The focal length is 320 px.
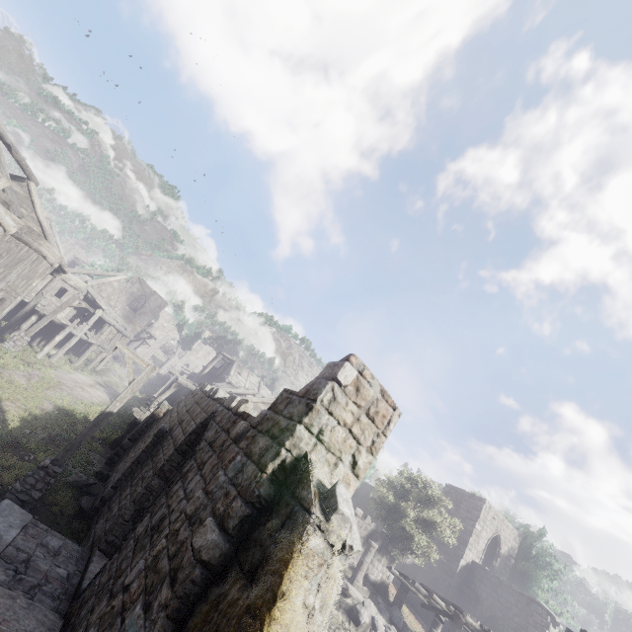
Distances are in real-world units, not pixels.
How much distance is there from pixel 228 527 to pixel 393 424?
2571 millimetres

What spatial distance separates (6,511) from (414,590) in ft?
71.2

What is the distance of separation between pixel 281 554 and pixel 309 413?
61.5 inches

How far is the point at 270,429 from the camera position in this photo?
15.1 feet

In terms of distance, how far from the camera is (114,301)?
109 ft

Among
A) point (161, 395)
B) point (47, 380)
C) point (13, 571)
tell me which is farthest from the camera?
point (161, 395)

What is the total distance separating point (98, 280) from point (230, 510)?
30.6 m

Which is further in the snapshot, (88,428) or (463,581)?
(463,581)

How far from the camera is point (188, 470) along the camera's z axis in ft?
22.3

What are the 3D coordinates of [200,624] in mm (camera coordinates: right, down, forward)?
(-1110, 2977, 3049)

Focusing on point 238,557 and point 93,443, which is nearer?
point 238,557

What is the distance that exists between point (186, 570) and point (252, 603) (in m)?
1.10

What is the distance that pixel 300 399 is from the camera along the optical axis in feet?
15.2

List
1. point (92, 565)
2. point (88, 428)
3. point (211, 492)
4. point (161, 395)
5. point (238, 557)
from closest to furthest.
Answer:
point (238, 557)
point (211, 492)
point (92, 565)
point (88, 428)
point (161, 395)

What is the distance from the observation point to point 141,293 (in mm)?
46219

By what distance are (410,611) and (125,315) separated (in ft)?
150

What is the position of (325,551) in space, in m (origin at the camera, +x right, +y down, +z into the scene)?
(0.09, 2.35, 3.16)

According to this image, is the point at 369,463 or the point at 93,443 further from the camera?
the point at 93,443

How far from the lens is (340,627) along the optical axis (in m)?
13.8

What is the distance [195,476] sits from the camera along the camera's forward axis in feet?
20.5

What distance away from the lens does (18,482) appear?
27.9 feet

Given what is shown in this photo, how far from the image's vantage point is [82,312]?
28438 millimetres

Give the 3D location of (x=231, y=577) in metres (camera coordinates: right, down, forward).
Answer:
(-0.87, 2.68, 3.24)
